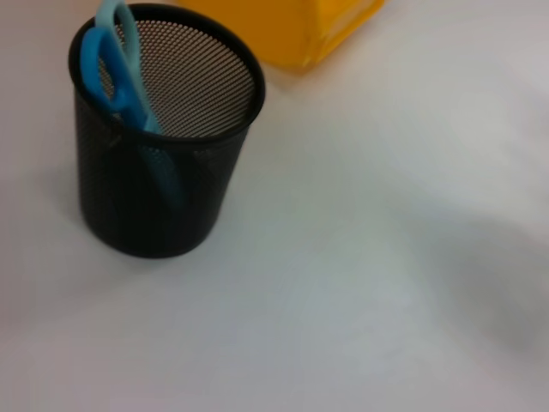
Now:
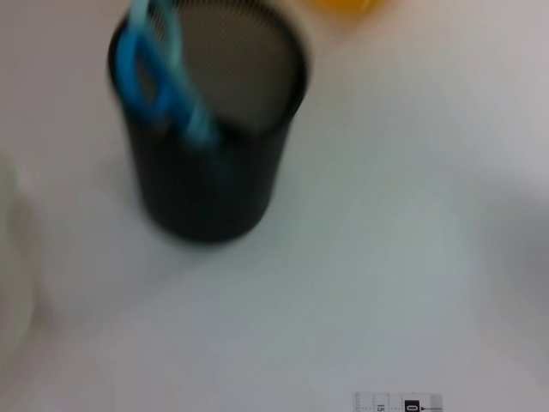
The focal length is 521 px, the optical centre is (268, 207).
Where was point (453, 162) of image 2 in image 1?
[400, 185]
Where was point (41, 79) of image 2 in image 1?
out of view
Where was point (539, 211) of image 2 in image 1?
[478, 236]
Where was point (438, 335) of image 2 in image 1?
[386, 346]
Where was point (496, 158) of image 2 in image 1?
[439, 185]
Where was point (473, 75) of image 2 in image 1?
[418, 110]
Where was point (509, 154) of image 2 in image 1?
[451, 183]
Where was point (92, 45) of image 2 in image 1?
[50, 38]
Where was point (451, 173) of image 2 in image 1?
[398, 195]
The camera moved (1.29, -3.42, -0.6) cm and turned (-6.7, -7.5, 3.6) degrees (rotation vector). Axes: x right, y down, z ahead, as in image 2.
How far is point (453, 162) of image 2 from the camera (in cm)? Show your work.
Same point in image 1: (400, 185)
Lens distortion: small
Without the rotation = (400, 185) rotated by (6.7, 7.5, -3.6) degrees = (474, 110)
Shift in y = 110 - 162 = -52 px
Pixels from centre = 110 - 207 = -97 px
Depth = (focal length * move down - pixels from centre * move ahead) / shift = (521 * (-3.42) - (-97) * (-0.6)) / (-52) = (-1781.82 - 58.2) / (-52) = -1840.02 / (-52) = 35.4 cm
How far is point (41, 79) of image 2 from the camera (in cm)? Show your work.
Same point in image 1: out of view, so can't triangulate
Estimated depth ≈ 33.8 cm
